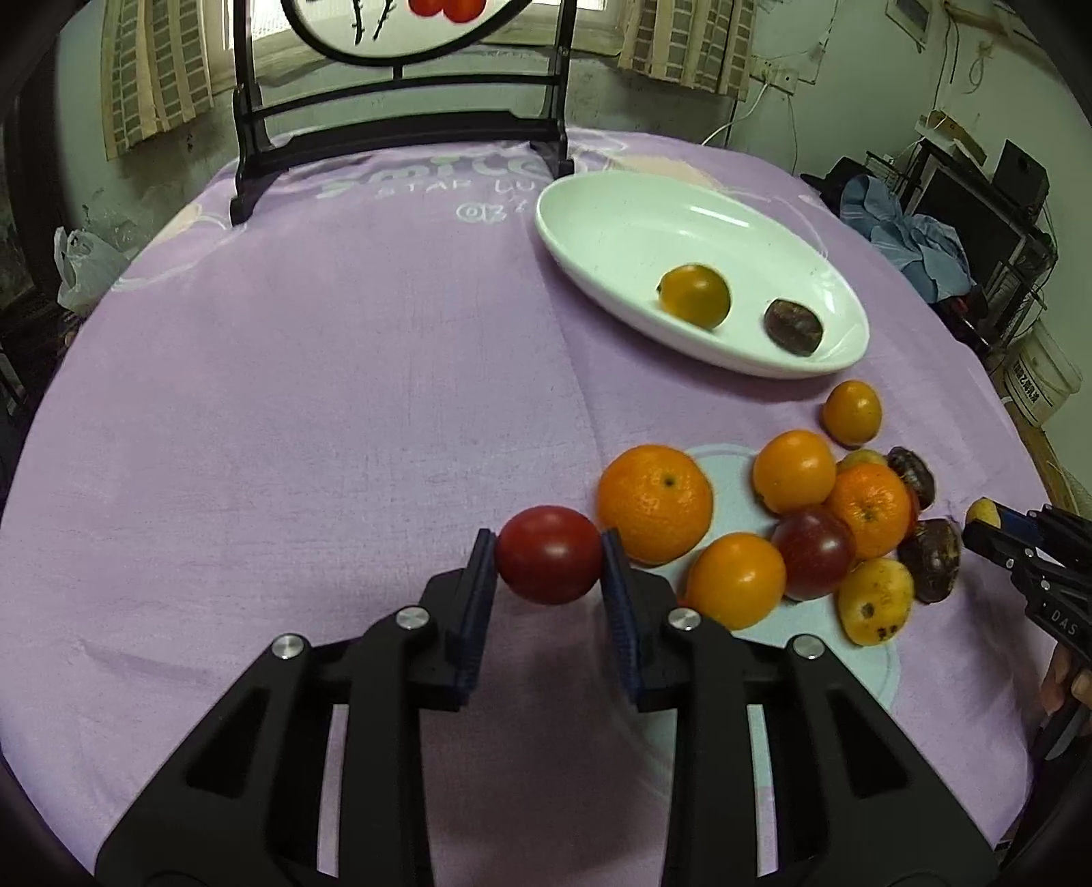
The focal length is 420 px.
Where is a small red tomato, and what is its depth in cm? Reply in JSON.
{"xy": [547, 555], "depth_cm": 10.8}
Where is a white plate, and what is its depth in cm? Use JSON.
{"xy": [615, 232], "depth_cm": 29.6}
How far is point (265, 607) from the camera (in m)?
0.121
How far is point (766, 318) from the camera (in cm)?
24.0
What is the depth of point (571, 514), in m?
0.116
